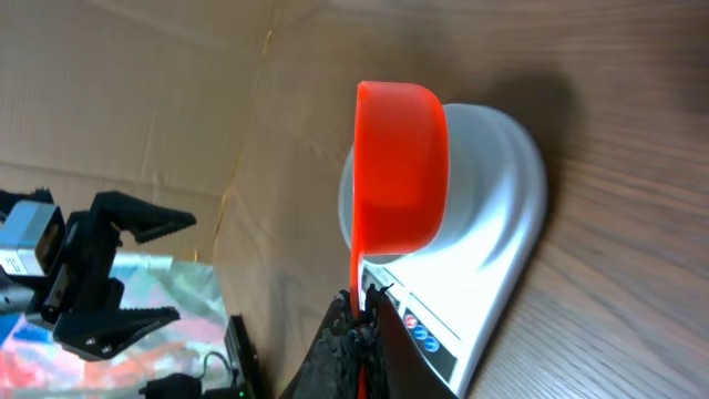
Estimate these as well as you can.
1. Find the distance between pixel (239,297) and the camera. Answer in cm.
77.1 centimeters
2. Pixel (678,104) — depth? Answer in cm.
19.2 centimeters
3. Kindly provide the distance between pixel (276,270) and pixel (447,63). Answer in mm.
439 millimeters
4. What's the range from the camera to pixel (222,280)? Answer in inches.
36.1 inches
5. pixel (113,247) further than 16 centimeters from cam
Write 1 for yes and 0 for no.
1
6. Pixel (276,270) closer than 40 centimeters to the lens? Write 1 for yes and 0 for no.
0
